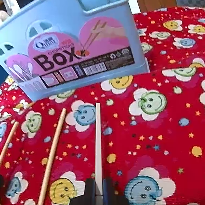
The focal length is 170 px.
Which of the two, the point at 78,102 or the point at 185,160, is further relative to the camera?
the point at 78,102

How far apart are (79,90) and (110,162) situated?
0.353ft

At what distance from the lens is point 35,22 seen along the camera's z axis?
15.9cm

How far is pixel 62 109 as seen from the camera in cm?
20.1

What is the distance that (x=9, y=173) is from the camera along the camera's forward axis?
6.93 inches

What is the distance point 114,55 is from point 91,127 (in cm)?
8.7

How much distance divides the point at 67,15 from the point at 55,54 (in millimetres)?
51

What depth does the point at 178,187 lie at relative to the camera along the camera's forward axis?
0.10m

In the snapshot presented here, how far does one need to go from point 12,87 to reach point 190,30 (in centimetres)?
40.3

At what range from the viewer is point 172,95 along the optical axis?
0.16m

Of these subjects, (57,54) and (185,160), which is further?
(57,54)

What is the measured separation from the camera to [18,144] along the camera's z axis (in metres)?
0.20

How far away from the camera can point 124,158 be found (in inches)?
5.40

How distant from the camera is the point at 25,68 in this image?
206 mm

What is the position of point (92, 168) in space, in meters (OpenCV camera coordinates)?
(-0.008, 0.058, 0.141)

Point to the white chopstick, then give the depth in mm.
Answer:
[98, 142], 148 mm

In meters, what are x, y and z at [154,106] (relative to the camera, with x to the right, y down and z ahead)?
(0.051, 0.002, 0.161)

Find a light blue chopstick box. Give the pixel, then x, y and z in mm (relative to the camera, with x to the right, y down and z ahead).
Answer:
(64, 54), at (-43, -58, 188)
